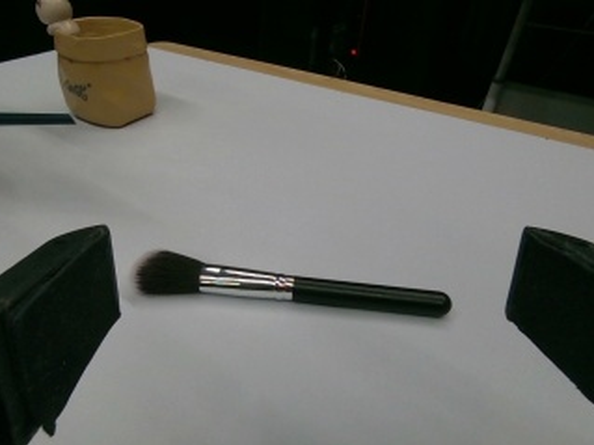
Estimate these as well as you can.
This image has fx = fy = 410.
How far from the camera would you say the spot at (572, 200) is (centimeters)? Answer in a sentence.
The camera sees the spot at (572, 200) at a depth of 28.8 centimeters.
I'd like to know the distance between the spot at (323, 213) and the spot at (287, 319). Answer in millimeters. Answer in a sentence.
Measured in 3D, the distance from the spot at (323, 213) to the spot at (287, 319) is 90 millimeters.
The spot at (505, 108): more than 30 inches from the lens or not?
yes
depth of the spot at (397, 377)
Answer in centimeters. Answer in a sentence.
The depth of the spot at (397, 377) is 16.9 centimeters.
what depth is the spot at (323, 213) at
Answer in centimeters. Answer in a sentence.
From where the picture was taken, the spot at (323, 213) is about 26.1 centimeters away.
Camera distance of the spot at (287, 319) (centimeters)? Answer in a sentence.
The camera is separated from the spot at (287, 319) by 19.1 centimeters.
